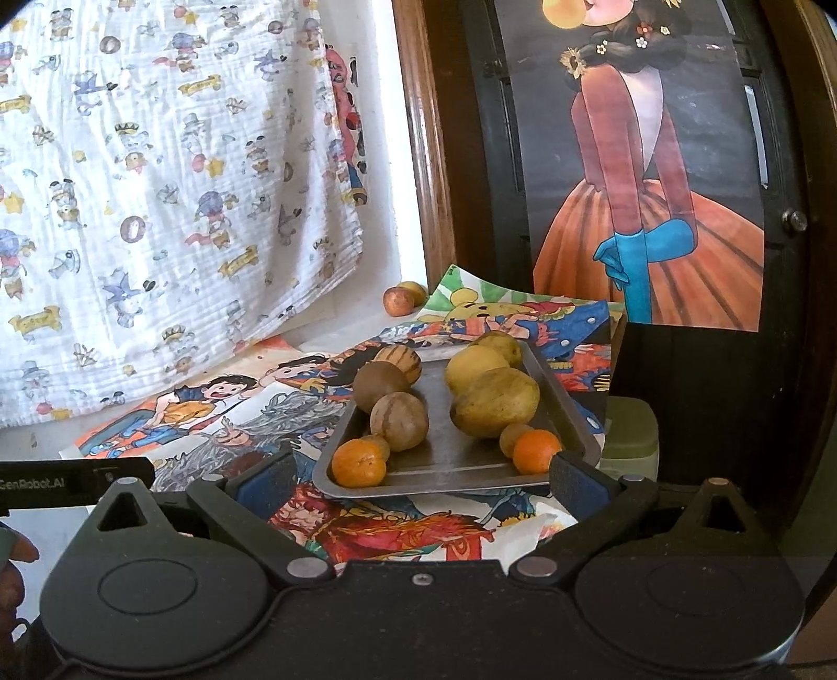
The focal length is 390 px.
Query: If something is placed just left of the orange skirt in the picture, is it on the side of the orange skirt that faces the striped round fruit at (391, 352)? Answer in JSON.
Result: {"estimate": "yes"}
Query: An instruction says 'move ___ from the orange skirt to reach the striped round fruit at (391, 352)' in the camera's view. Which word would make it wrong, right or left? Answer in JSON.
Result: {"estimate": "right"}
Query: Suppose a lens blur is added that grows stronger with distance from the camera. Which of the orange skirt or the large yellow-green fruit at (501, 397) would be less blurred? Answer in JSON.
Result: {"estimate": "the large yellow-green fruit"}
